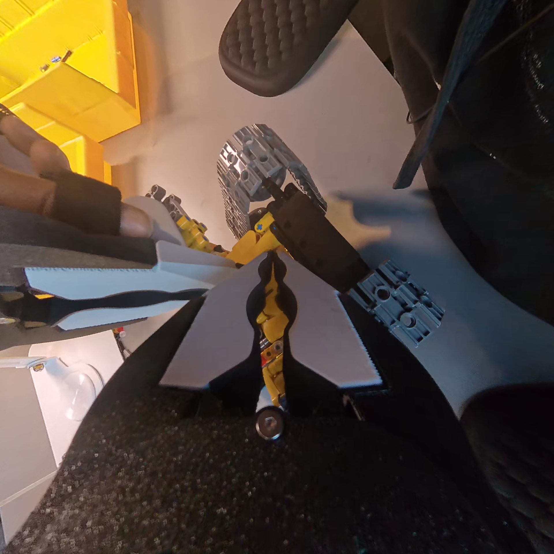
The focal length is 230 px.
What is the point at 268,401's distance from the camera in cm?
24.9

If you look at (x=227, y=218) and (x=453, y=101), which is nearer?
(x=453, y=101)

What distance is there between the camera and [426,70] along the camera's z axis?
130 mm

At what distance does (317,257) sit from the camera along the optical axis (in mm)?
135

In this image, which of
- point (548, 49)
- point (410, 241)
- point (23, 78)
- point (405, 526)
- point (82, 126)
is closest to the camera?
point (405, 526)

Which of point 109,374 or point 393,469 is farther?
point 109,374

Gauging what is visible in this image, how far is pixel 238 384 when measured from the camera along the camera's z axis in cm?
6.8

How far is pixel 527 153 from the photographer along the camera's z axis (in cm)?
11.3

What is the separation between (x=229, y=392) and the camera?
0.067 m

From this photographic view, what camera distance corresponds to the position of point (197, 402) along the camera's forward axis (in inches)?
2.38

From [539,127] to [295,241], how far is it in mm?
119

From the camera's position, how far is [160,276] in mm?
106

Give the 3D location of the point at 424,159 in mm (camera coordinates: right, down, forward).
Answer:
(129, -102, 204)

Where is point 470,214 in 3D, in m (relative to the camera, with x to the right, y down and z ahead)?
(0.141, -0.046, 0.169)

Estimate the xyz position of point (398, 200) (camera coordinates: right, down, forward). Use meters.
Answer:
(0.120, -0.076, 0.229)

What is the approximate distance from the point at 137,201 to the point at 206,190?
0.184m

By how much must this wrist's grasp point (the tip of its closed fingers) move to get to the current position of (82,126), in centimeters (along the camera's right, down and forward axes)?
(-26.9, -19.5, 17.0)

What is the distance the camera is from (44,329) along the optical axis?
11.4 cm

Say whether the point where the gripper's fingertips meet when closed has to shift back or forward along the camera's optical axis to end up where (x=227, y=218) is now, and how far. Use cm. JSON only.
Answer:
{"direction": "forward", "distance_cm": 3.8}

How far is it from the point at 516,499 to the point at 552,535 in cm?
2.5

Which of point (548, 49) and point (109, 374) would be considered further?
point (109, 374)

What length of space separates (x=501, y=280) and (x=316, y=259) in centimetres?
15.5

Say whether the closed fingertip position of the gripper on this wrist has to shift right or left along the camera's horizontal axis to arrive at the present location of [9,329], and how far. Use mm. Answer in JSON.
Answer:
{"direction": "left", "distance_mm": 116}

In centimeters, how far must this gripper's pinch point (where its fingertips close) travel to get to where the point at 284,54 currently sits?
25.3

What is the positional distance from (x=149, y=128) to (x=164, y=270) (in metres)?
0.337

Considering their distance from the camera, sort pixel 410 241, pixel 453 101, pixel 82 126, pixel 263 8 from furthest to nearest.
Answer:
pixel 82 126 → pixel 263 8 → pixel 410 241 → pixel 453 101

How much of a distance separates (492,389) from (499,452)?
0.147 feet
